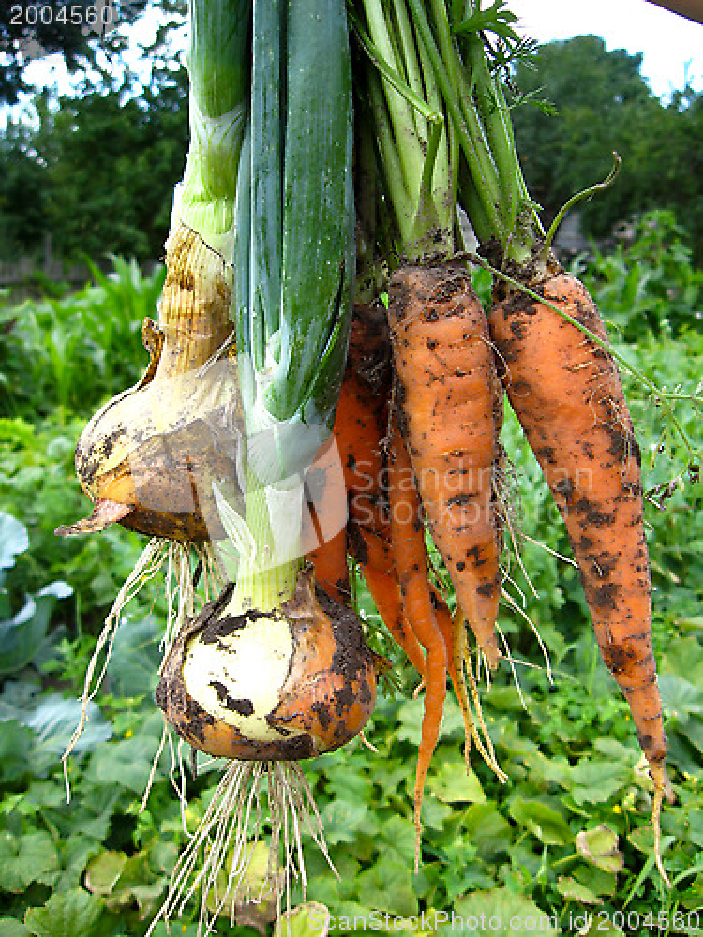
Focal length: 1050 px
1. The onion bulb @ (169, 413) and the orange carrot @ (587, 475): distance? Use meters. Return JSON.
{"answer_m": 0.144}
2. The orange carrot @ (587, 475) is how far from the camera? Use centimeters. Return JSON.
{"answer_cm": 36.5}
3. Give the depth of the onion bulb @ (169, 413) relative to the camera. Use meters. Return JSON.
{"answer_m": 0.345}
